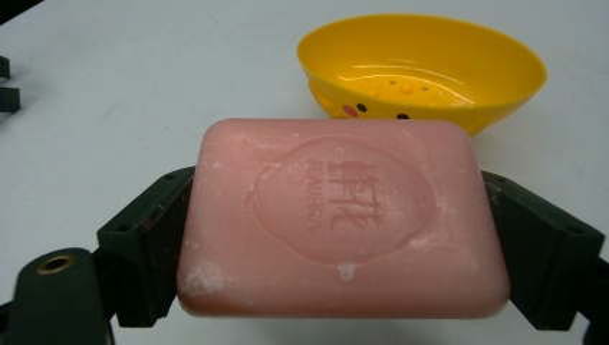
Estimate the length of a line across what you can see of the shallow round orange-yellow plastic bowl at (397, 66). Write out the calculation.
True size ~ 12.1 cm
Edges: (299, 57), (542, 85)
Size in pixels = sqrt((542 - 299)**2 + (85 - 57)**2) = 245 px
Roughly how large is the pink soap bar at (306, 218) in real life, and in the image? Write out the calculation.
True size ~ 7.2 cm
Edges: (188, 218), (491, 218)
Size in pixels = 491 - 188 = 303 px
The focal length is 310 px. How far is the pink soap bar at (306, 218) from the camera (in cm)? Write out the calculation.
Depth = focal length * true size / size in pixels = 310 * 7.2 / 303 = 7.4 cm
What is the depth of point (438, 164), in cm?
7.9
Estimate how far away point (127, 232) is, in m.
0.062
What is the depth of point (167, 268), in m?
0.073
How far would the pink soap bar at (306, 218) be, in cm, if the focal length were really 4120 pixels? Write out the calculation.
Depth = focal length * true size / size in pixels = 4120 * 7.2 / 303 = 97.9 cm
